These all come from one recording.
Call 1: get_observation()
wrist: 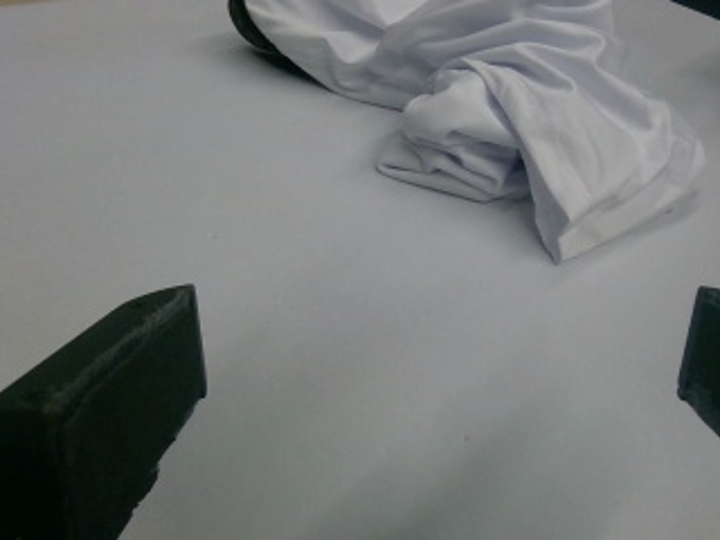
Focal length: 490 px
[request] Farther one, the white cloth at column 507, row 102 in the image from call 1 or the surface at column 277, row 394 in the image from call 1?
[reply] the white cloth at column 507, row 102 in the image from call 1
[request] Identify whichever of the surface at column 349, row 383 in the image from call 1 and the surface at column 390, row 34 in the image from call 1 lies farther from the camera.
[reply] the surface at column 390, row 34 in the image from call 1
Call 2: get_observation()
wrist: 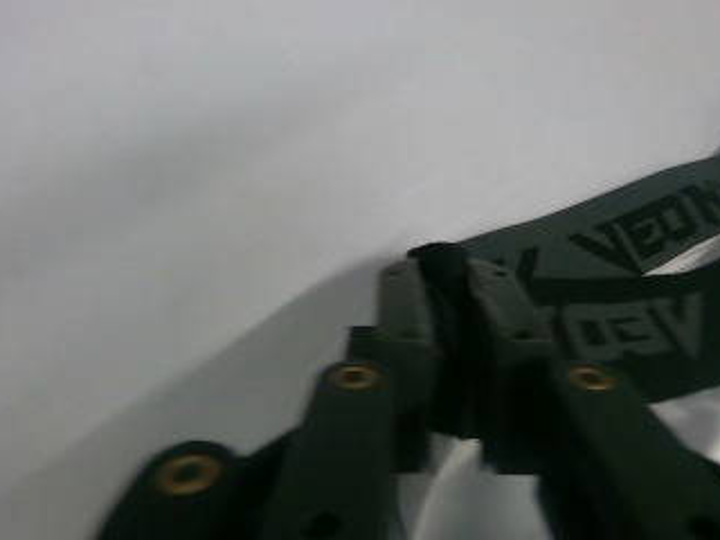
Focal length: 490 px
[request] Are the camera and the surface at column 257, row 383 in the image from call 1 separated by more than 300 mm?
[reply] no
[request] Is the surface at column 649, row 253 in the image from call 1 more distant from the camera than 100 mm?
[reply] yes
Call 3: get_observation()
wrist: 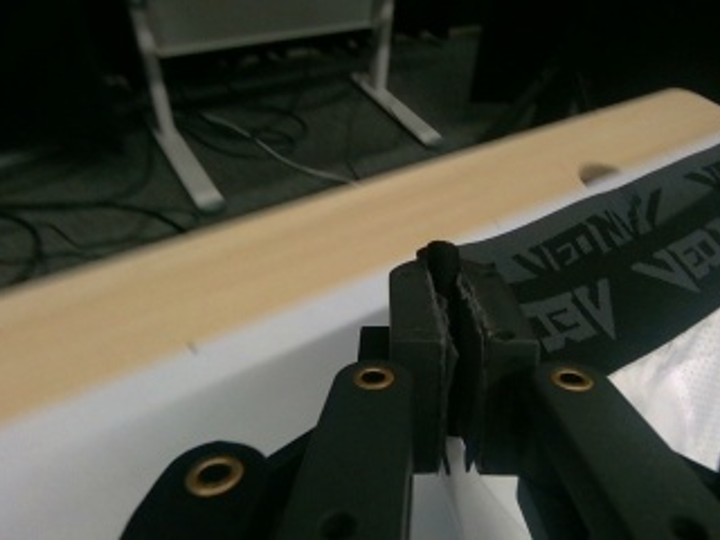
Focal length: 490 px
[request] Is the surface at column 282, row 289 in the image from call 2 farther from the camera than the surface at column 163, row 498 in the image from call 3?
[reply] yes
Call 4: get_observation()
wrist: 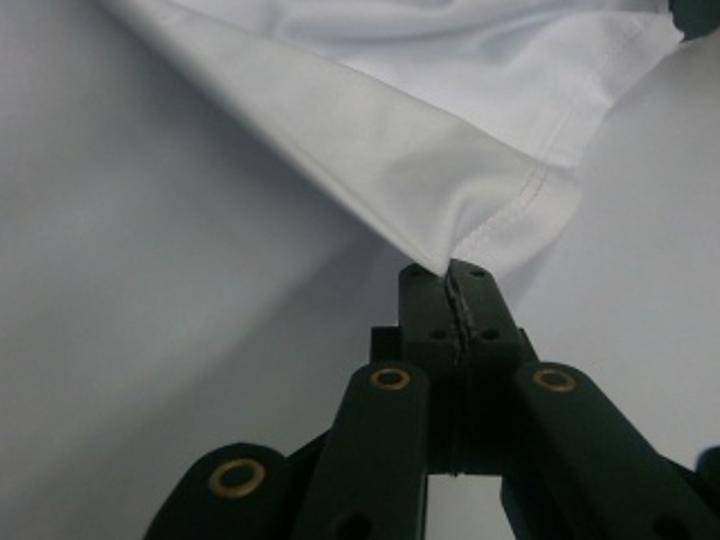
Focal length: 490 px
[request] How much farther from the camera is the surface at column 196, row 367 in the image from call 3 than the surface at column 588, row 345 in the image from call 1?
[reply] 54 mm
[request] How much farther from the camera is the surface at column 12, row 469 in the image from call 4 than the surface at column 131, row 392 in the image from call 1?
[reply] 24 mm
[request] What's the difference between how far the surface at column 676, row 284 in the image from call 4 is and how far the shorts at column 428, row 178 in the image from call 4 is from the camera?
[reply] roughly 48 mm
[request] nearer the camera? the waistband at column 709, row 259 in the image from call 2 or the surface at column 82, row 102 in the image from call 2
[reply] the surface at column 82, row 102 in the image from call 2
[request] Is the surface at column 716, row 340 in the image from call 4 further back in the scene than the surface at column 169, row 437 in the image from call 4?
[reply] yes
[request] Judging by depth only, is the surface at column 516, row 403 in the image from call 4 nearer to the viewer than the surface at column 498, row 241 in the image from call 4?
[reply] yes
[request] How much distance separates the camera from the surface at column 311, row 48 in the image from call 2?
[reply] roughly 143 mm
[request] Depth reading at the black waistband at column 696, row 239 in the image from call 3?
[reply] roughly 177 mm
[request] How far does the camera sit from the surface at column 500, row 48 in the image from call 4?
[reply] roughly 168 mm
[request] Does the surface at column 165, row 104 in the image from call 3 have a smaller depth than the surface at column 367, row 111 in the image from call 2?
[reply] no
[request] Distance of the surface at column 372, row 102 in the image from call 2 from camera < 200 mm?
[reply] yes
